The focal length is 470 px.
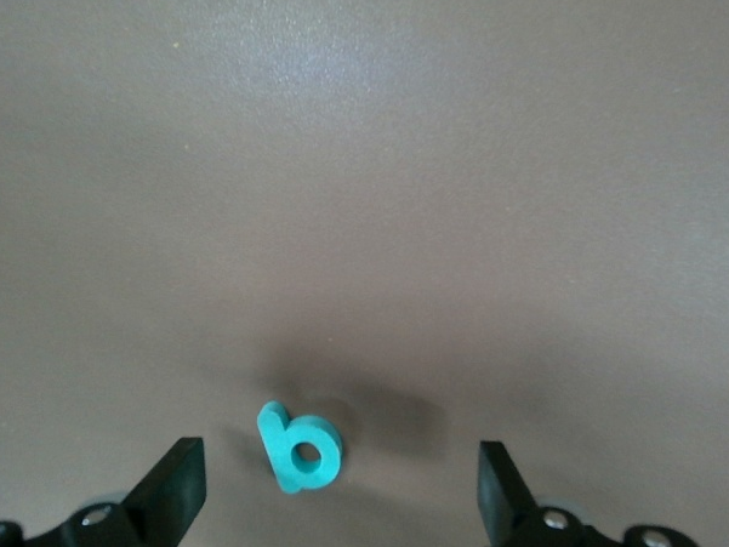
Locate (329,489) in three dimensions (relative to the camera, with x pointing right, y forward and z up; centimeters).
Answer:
(-1.3, 16.9, -7.8)

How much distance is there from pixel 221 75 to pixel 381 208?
2.63 inches

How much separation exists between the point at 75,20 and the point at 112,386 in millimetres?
123

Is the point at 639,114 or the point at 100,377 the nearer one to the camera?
the point at 639,114

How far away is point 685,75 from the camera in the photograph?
14.2 centimetres

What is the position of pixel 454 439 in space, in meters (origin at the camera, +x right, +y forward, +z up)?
(0.032, 0.163, -0.058)

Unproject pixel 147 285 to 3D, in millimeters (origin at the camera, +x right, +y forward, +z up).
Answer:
(-75, 164, -4)

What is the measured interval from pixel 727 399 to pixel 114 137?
22.4cm

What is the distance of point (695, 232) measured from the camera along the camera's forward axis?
5.82 inches

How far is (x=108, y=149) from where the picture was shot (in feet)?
0.520

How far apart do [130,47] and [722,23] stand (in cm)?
18.4

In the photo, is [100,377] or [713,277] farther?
[100,377]

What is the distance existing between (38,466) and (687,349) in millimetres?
236

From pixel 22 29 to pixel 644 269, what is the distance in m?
0.217

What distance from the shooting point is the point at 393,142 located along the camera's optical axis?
151 mm

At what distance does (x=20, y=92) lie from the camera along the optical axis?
0.519 feet

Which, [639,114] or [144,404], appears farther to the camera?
[144,404]

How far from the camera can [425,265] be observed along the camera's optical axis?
15.6 cm

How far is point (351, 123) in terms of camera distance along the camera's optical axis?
0.152 m

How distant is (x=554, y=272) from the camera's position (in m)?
0.153

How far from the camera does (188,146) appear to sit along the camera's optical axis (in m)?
0.156
